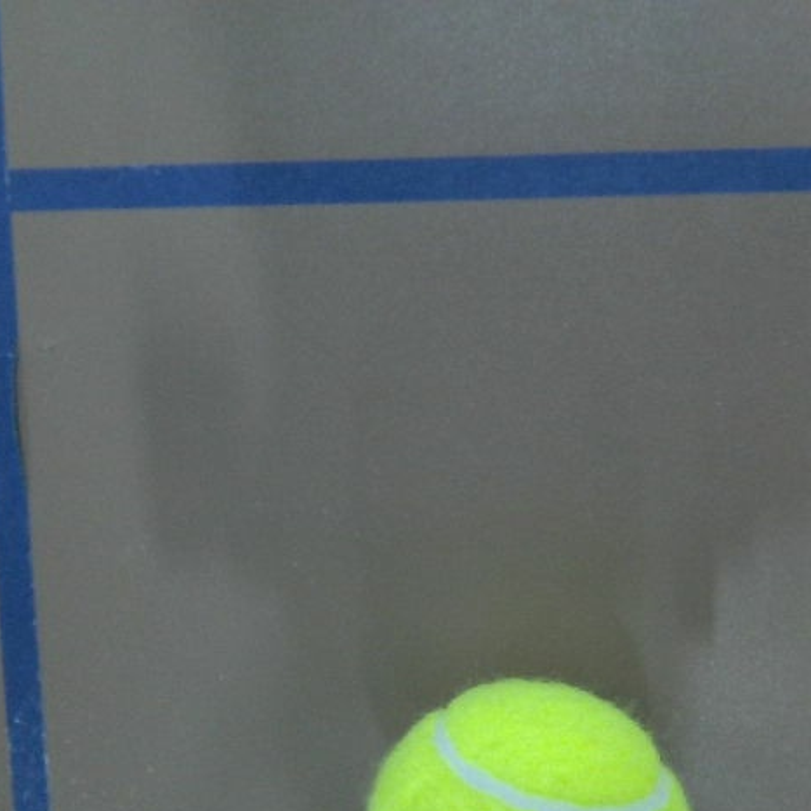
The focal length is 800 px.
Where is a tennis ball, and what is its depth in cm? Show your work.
Pixel: (521, 756)
Opposite edges: (388, 756), (659, 756)
Size in pixels = 659 - 388 = 271 px
Actual size ≈ 5.5 cm
Distance = focal length × actual size / size in pixels = 800 × 5.5 / 271 = 16.2 cm
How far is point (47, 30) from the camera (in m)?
0.184
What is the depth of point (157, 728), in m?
0.202
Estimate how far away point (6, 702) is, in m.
0.203
